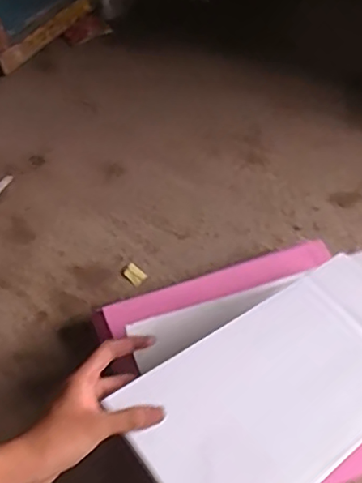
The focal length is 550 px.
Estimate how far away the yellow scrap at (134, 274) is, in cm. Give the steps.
Edge pixels: (125, 267), (142, 282)
Physical size ≈ 3.0 cm
Size in pixels = √((142 − 125)² + (282 − 267)²) = 23 px
Distance = focal length × physical size ÷ size in pixels = 550 × 3.0 ÷ 23 = 71.7 cm
